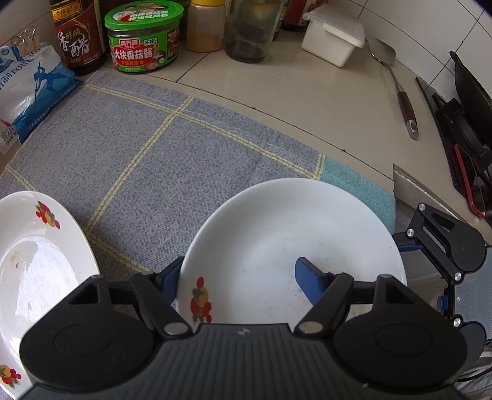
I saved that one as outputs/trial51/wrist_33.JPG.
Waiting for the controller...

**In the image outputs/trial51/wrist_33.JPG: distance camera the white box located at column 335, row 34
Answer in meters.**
0.274 m.

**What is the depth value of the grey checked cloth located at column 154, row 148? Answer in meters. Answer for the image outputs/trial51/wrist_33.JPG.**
0.198 m.

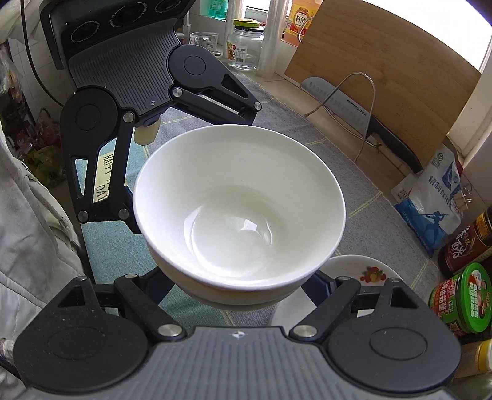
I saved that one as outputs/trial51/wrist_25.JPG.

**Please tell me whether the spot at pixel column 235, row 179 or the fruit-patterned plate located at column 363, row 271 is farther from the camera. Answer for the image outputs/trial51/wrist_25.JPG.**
The fruit-patterned plate located at column 363, row 271.

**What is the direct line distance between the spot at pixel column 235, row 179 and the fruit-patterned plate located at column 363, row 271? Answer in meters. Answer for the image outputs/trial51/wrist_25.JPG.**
0.176 m.

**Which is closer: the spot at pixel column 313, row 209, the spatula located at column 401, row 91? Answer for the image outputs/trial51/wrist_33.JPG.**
The spot at pixel column 313, row 209.

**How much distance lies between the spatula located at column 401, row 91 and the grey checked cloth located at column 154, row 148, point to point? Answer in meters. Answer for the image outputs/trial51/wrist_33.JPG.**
0.459 m.

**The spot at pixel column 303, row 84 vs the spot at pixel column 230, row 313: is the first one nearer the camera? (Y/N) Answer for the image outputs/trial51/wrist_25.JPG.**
N.

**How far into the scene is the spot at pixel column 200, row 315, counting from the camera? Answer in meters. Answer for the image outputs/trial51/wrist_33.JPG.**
0.126 m.

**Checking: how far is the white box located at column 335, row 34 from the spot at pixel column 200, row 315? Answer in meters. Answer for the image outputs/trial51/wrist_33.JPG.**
0.417 m.

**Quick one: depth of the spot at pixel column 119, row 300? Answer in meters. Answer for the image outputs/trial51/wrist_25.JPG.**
0.084 m.

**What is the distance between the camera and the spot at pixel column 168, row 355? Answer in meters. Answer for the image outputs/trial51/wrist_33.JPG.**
0.048 m.

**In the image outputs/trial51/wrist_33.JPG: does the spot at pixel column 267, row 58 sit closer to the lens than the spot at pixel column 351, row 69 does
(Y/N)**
Y.

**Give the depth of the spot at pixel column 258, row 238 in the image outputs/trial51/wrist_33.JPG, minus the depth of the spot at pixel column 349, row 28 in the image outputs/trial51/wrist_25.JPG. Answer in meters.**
-0.142 m.

